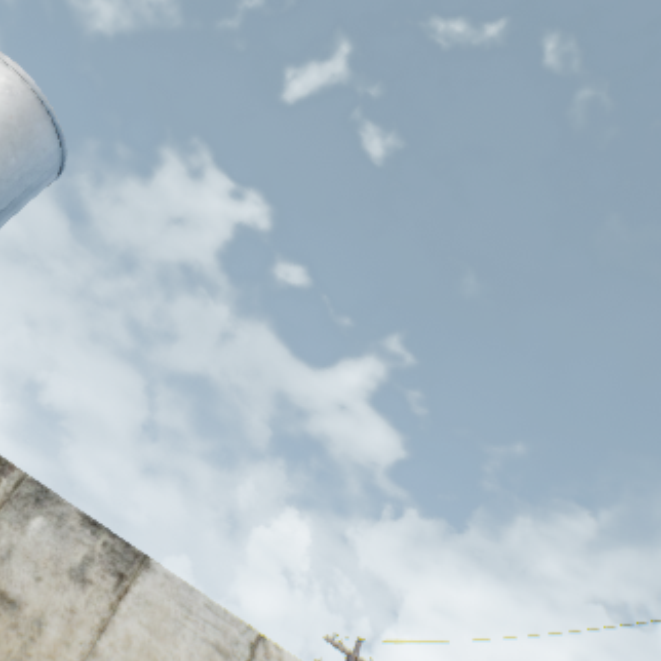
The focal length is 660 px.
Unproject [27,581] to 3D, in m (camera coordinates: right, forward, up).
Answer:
(-2.42, 5.07, -1.97)

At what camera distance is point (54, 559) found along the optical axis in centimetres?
523

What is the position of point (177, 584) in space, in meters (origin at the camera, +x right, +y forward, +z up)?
(-1.35, 5.63, -2.14)

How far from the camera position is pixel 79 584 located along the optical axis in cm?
525

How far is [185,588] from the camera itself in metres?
5.65

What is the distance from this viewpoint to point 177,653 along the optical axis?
5401 mm

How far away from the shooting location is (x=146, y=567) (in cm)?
556

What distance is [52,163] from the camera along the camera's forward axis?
15.4 m

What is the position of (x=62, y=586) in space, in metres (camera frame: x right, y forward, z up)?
(-2.18, 5.18, -2.03)

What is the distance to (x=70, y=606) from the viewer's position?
515 centimetres

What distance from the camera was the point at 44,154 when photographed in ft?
48.9

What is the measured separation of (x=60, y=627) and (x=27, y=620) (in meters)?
0.26

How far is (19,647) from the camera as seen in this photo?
486cm
